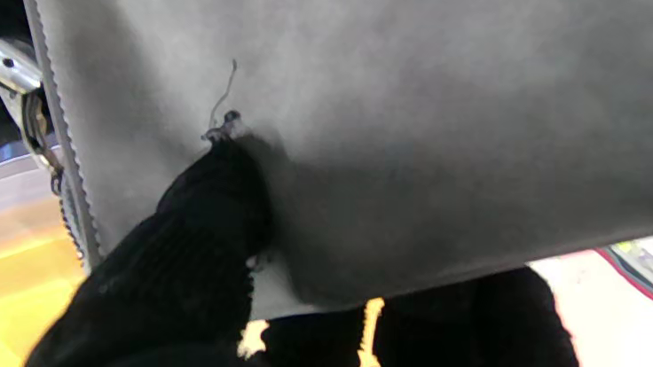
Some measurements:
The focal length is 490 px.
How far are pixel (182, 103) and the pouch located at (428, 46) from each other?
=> About 0.065 m.
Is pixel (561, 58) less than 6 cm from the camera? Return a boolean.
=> False
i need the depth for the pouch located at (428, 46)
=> I'd say 0.106 m.
